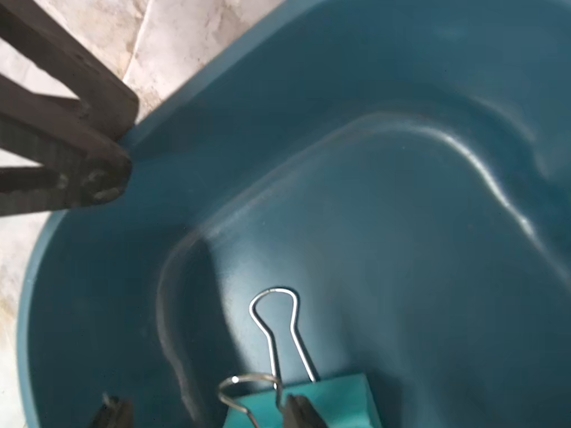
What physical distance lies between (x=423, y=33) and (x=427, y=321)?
0.083 meters

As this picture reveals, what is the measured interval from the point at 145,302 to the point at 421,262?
104 mm

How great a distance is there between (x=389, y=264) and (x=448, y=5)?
77 millimetres

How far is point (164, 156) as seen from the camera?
0.110 m

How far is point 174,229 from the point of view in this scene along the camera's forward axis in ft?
0.481

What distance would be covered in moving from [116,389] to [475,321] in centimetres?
12.0

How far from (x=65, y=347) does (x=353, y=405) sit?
3.64 inches

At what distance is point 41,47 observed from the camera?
0.254ft

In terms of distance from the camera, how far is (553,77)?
0.092 meters

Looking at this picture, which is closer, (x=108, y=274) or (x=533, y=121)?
(x=533, y=121)

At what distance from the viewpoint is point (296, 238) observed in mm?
149

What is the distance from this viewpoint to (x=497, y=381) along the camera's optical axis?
131 millimetres

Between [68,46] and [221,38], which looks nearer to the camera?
[68,46]

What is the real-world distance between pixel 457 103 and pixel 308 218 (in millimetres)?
58

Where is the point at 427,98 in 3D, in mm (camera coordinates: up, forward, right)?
(34, 129, 42)

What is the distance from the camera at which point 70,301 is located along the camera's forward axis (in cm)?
11.6

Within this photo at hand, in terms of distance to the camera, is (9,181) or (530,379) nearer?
(9,181)

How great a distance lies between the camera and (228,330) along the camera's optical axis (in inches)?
6.00

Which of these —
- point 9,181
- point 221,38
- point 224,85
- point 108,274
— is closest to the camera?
point 9,181

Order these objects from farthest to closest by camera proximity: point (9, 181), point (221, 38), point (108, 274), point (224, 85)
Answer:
point (221, 38)
point (108, 274)
point (224, 85)
point (9, 181)

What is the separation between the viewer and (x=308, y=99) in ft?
0.391

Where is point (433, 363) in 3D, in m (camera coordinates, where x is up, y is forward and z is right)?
(-0.044, 0.135, 0.045)

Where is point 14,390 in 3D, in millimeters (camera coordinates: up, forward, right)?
(-91, 185, -148)
